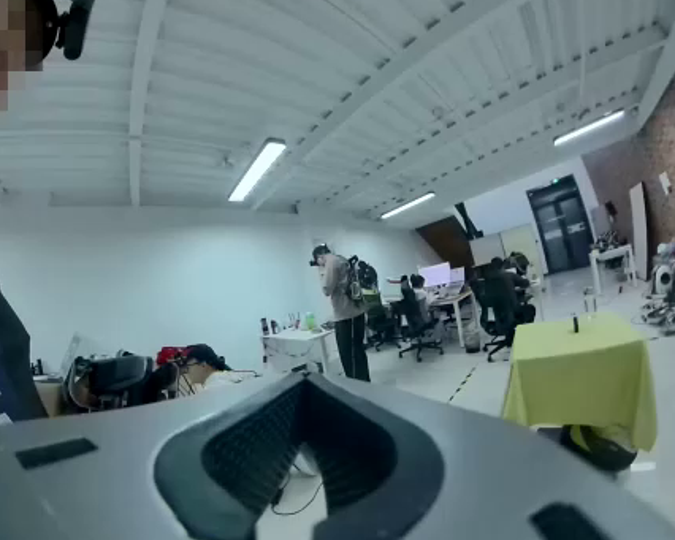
- Say which is more distant from the camera: the point at (206, 135) or the point at (325, 165).
= point at (325, 165)
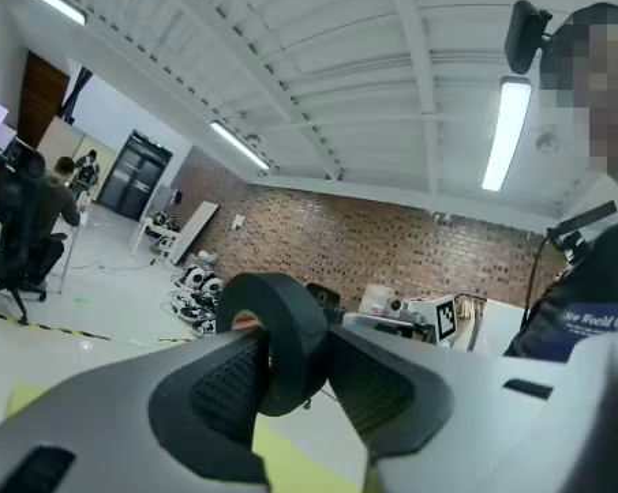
- Say which is more distant from the camera: the point at (250, 173) or the point at (423, 281).
= point at (250, 173)
